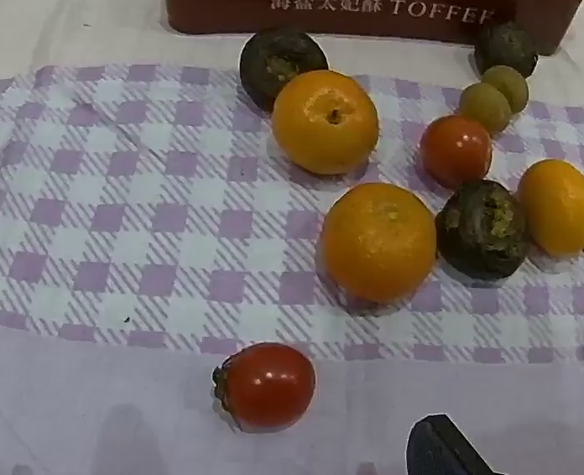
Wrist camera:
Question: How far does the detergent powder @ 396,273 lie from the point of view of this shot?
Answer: no detergent powder visible

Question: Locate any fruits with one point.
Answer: 378,242

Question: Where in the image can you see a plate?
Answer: can't see any plate

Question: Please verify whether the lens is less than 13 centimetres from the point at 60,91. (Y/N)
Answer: N

